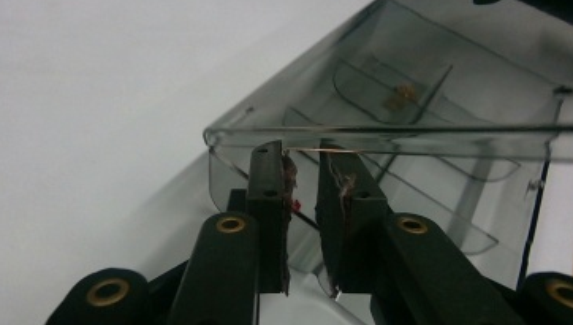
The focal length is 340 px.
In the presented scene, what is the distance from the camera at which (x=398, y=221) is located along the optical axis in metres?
0.074

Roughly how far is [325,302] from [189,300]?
0.374 feet

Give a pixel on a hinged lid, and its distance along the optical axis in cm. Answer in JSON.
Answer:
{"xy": [377, 89], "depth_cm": 24.5}

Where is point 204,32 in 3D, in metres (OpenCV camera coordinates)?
(-0.061, -0.097, 0.253)

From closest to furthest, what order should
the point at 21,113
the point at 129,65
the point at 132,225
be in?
the point at 132,225, the point at 21,113, the point at 129,65

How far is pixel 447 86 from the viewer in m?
0.255

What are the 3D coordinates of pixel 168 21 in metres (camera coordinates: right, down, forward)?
(-0.089, -0.106, 0.252)

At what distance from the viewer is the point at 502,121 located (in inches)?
9.56

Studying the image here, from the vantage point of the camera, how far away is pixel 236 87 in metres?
0.224

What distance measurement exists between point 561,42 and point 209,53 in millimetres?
346

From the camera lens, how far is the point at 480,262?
18.0 cm

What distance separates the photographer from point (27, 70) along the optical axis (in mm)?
199

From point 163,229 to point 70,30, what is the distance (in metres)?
0.166

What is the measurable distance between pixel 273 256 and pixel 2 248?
0.438 ft

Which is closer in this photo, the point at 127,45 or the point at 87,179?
the point at 87,179

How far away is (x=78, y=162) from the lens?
17.0cm

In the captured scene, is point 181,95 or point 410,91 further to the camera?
point 410,91

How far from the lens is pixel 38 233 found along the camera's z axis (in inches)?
5.72
